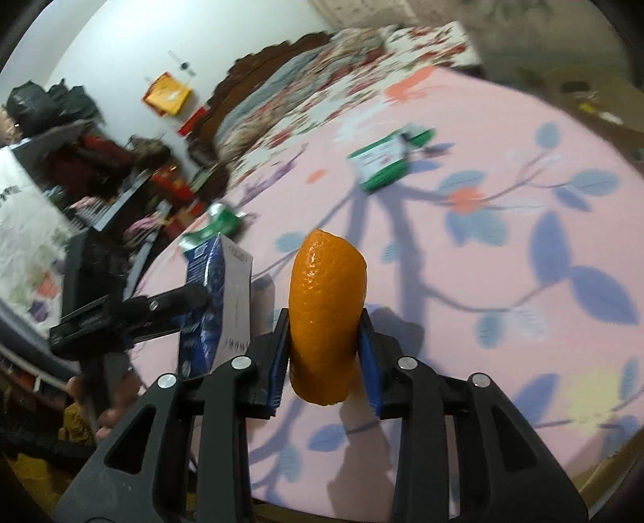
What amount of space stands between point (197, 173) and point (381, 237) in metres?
2.465

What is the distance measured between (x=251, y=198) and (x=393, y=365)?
1.342 feet

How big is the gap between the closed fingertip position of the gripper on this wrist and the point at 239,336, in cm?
7.9

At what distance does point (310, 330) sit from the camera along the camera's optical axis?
9.9 centimetres

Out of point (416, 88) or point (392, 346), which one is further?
point (416, 88)

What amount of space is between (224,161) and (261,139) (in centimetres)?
31.6

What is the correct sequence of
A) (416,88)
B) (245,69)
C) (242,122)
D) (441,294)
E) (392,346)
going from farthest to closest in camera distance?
(245,69) > (242,122) > (416,88) > (441,294) > (392,346)

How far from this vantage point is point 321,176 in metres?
0.307

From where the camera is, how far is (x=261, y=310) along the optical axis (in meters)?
0.216

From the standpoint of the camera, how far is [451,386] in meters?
0.069

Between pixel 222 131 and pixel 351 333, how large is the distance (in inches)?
85.84

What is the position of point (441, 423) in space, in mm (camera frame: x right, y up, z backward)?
(33, -45, -51)

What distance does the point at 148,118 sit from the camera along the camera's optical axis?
1.705 meters

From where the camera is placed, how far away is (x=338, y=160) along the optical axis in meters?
0.310

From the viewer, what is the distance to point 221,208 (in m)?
0.327

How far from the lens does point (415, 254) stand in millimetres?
156

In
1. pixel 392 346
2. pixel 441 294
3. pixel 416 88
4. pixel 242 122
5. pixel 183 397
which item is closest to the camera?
pixel 183 397

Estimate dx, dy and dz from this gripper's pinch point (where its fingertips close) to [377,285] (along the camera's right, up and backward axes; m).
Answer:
(0.036, 0.019, -0.031)

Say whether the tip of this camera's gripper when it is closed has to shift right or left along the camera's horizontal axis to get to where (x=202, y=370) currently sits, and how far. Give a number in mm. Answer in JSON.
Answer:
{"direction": "left", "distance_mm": 78}

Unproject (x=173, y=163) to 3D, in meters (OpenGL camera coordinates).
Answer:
(-1.462, 0.942, -2.022)

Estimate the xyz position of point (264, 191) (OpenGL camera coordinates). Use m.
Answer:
(-0.098, 0.117, -0.412)

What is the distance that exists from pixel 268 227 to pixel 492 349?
0.270 metres

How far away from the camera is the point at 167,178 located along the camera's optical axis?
1.849 meters

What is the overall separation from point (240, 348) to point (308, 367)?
89mm

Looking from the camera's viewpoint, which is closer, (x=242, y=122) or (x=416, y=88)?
(x=416, y=88)

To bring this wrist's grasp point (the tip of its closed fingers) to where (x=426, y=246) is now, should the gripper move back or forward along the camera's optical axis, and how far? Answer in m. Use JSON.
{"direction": "forward", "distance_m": 0.025}

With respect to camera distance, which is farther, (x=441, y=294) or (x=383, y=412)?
(x=441, y=294)
